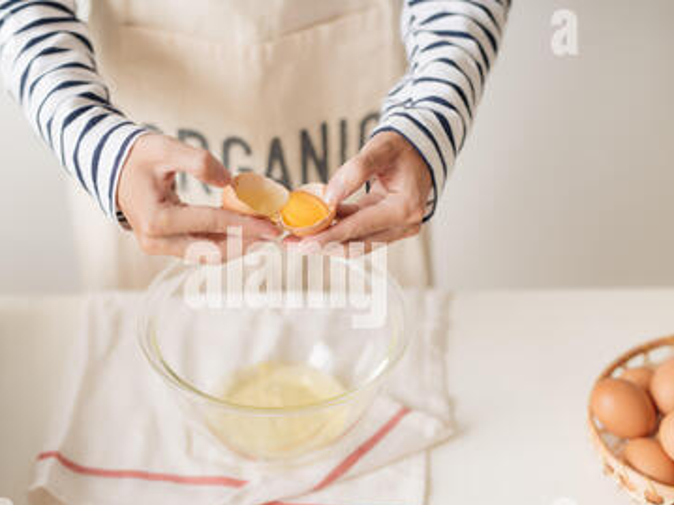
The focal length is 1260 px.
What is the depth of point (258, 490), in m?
0.968
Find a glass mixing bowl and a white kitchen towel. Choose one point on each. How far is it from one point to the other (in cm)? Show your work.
Glass mixing bowl: pixel (275, 346), depth ≈ 107.0 cm
White kitchen towel: pixel (222, 487), depth ≈ 97.6 cm
Gap across the image ≈ 11.3 cm
Depth gap = 107.0 - 97.6 = 9.4 cm
Distance = √(gap across the image² + depth gap²) = √(11.3² + 9.4²) = 14.7 cm
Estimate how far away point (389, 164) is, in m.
0.922
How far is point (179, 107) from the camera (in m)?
1.135
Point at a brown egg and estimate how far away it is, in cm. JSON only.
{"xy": [624, 408], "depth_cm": 94.9}
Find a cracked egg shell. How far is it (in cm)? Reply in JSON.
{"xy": [254, 196], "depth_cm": 96.9}
